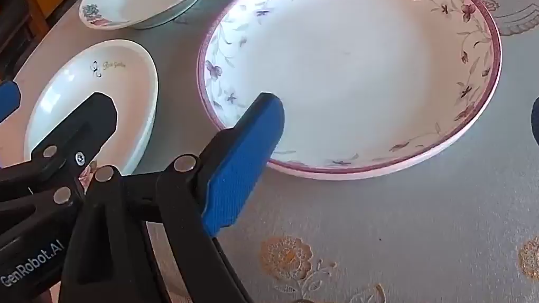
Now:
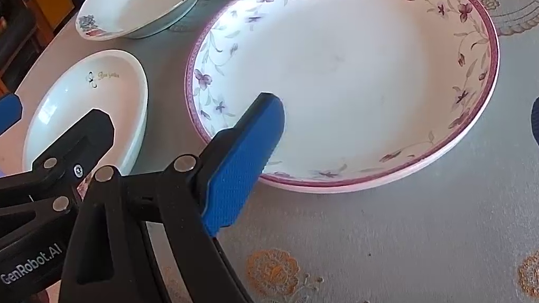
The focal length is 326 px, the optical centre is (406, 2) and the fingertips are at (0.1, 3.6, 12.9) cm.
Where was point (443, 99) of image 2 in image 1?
[447, 93]
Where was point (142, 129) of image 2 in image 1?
[153, 118]
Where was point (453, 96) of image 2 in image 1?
[457, 91]
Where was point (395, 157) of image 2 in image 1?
[404, 146]
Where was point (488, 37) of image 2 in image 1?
[491, 36]
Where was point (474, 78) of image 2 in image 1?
[477, 75]
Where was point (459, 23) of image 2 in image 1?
[462, 23]
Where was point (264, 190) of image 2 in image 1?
[278, 177]
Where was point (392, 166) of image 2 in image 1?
[401, 155]
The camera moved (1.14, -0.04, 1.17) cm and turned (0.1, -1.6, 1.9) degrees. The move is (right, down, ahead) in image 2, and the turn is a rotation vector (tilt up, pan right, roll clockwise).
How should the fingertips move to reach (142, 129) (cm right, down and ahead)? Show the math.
Match in image 1: (153, 118)
Lens distortion: too large to triangulate
Estimated depth ~ 13.6 cm
Right of the camera ~ -15.9 cm
Down from the camera ~ 7.6 cm
From the fingertips = (right, down, depth) - fingertips = (-15.9, 7.6, 13.6) - (0.1, 3.6, 12.9) = (-16.0, 4.0, 0.7) cm
Between the fingers? no
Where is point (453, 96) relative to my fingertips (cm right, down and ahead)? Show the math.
Match in image 1: (457, 91)
Lens distortion: small
With the camera's turn undone = (457, 91) rotated by (-0.1, 1.6, -1.9) degrees = (469, 90)
Disparity in x = 469 - 453 = 16 px
Pixels from centre = 469 - 406 = 63 px
Depth = (focal length * move right - pixels from centre * move ahead) / disparity = (326 * 1.14 - 63 * 1.17) / 16 = (371.64 - 73.71) / 16 = 297.93 / 16 = 18.6 cm
Right of the camera ~ 2.8 cm
Down from the camera ~ 5.6 cm
From the fingertips = (right, down, depth) - fingertips = (2.8, 5.6, 18.6) - (0.1, 3.6, 12.9) = (2.7, 2.0, 5.7) cm
Between the fingers? no
